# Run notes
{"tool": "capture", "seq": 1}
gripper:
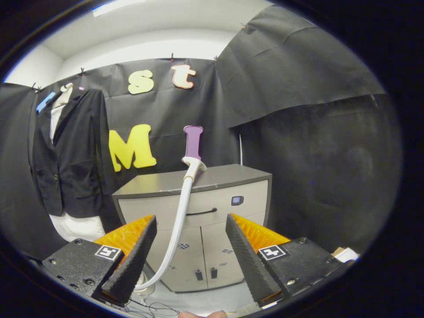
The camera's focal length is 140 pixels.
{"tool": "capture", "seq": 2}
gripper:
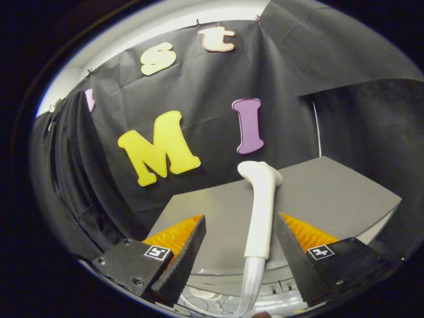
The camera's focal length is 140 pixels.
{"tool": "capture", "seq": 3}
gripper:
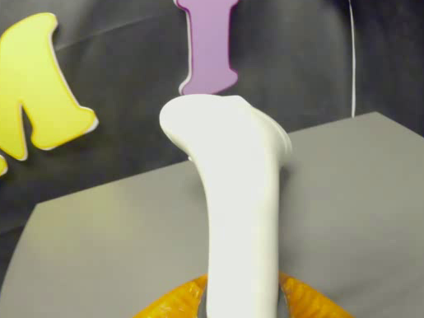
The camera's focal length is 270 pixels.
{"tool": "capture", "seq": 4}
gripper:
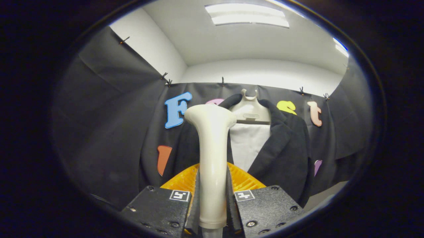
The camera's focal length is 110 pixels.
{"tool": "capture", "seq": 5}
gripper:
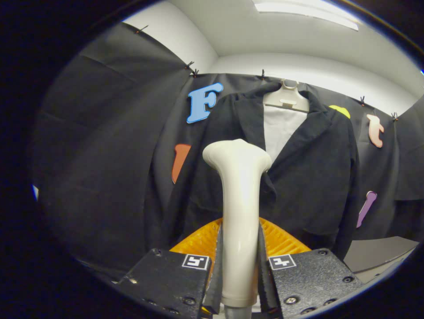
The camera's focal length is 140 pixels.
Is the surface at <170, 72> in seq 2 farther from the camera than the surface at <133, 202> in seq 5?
nope
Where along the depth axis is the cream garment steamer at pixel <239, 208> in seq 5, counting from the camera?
4.5 in
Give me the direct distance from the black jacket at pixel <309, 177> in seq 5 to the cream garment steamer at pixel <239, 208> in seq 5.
7.7 in
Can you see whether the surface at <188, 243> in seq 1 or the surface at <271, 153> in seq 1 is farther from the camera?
the surface at <271, 153> in seq 1
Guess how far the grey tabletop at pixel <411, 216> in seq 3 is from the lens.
6.1 in
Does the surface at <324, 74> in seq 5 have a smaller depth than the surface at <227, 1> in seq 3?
nope
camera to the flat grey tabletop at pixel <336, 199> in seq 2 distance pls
6.6 in
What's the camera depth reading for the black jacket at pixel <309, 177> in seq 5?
8.8 in
